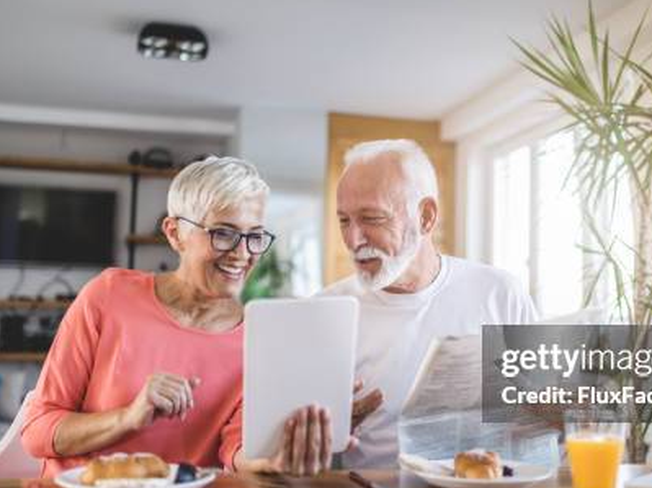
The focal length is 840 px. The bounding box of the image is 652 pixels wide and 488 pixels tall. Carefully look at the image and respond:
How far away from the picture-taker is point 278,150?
21.3ft

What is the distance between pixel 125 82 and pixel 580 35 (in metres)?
3.07

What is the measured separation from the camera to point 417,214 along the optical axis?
86.8 inches

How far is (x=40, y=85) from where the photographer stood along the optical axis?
608cm

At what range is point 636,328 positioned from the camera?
2799mm

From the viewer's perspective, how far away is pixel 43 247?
709 centimetres

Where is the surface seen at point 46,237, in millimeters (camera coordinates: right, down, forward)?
(-2274, -51, 7106)

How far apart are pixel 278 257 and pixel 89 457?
16.1ft

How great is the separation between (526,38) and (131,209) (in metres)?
3.84

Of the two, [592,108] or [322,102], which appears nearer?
[592,108]

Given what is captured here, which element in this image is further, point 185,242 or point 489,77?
point 489,77

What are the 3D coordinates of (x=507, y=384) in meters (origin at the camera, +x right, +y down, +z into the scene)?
(0.31, 0.24, 1.43)

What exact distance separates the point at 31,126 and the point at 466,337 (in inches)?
251

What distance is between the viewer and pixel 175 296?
1.92 metres

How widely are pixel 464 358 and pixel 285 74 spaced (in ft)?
14.5

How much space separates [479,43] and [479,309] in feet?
9.63

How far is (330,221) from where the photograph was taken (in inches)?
256

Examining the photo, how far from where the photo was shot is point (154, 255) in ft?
24.3

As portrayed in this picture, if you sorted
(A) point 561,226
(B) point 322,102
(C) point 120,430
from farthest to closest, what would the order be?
(B) point 322,102 > (A) point 561,226 > (C) point 120,430

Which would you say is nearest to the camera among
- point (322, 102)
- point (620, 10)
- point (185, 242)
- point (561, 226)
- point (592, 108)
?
point (185, 242)

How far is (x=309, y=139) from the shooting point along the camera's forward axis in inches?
257

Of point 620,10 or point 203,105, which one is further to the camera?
point 203,105

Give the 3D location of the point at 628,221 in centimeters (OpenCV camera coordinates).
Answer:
(161, -12, 441)
